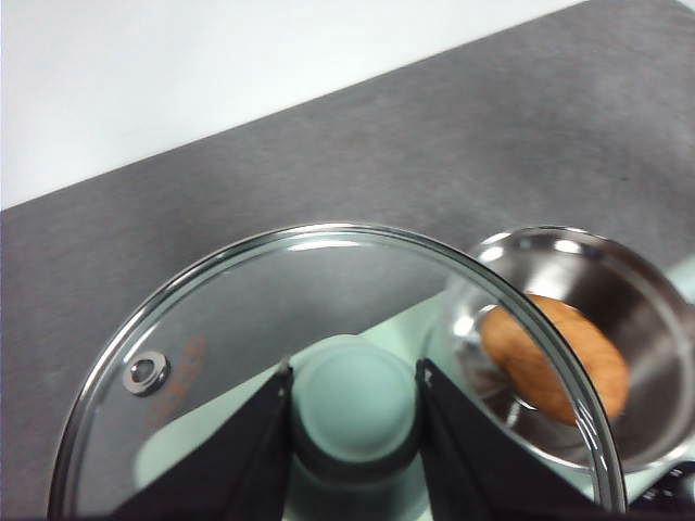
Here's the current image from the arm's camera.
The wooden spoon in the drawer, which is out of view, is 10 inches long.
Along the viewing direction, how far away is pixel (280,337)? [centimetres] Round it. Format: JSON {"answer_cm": 17}
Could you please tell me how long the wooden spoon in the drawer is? 10 inches.
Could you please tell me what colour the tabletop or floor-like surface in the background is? The surface is dark grey.
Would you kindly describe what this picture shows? A black gripper is at a clear glass lid with a pale green knob, beside a shiny metal bowl holding an orange-brown potato-like object, with a pale green board underneath on a grey surface.
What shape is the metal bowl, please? The metal bowl is round.
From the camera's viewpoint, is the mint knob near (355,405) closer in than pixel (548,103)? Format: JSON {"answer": true}
